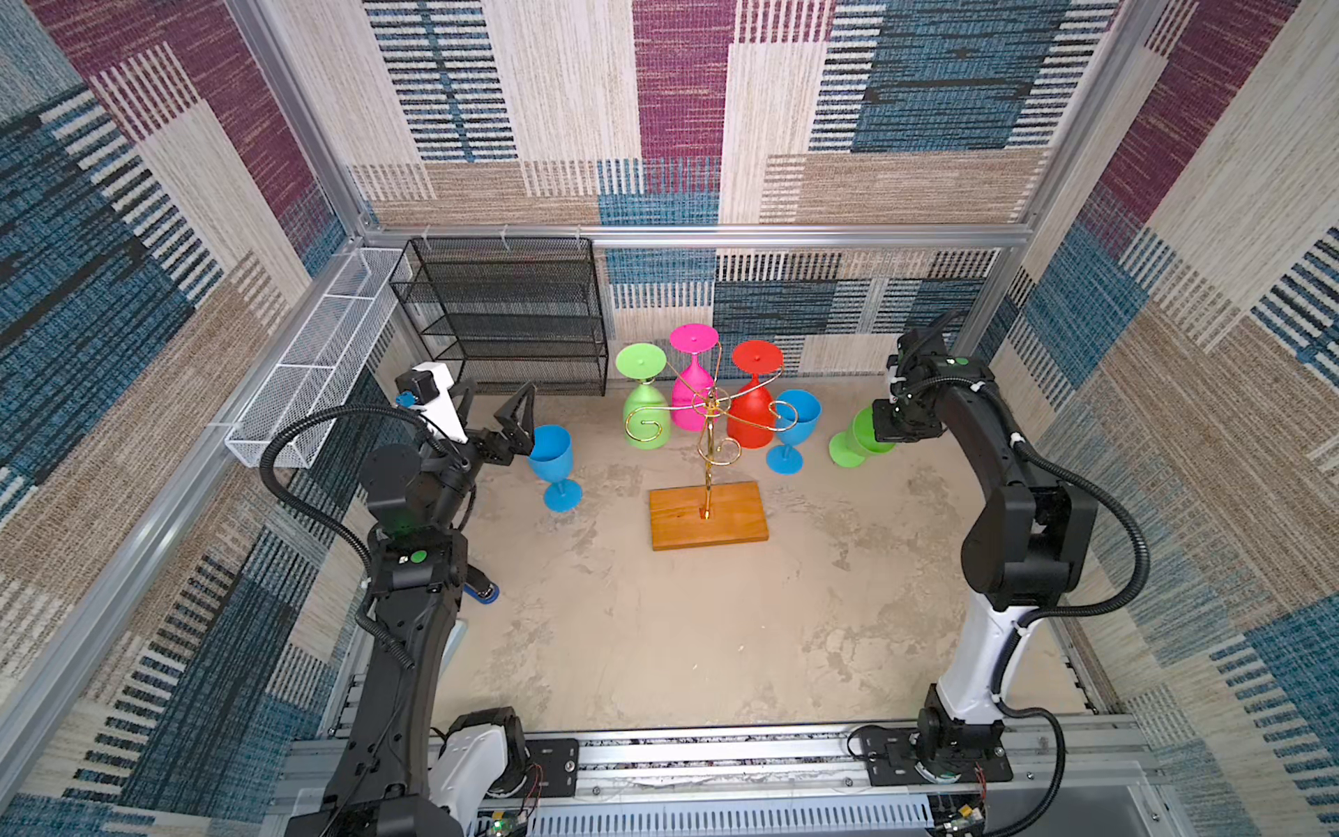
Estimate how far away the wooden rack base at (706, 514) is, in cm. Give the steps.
Opposite edges: (648, 520), (764, 509)
Physical size ≈ 22.0 cm
Size in pixels = √((764 - 648)² + (520 - 509)²) = 117 px
Focal length ≈ 530 px
Depth = focal length · physical size / size in pixels = 530 · 22.0 / 117 = 99.7 cm
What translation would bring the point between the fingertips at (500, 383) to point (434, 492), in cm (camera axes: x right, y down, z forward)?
-2.4, 12.5, -13.4
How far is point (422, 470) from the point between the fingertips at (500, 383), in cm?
19.5
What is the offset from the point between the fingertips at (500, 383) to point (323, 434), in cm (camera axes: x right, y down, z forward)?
-24.4, 6.5, 2.5
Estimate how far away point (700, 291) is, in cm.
108.9
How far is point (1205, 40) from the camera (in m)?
0.65
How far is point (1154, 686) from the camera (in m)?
0.75
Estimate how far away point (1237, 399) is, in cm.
62.0
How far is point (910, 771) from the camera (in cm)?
73.7
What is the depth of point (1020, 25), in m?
0.74
